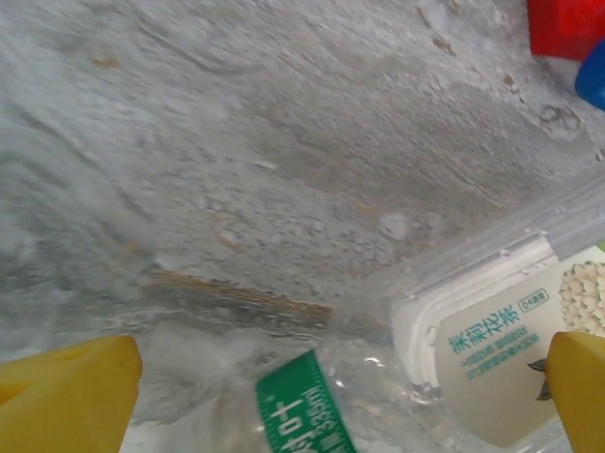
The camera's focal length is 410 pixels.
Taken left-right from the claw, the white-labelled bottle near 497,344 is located 37 millimeters right.
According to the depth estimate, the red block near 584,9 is 165 millimeters from the camera.
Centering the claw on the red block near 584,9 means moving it 100 millimeters right and 73 millimeters up.
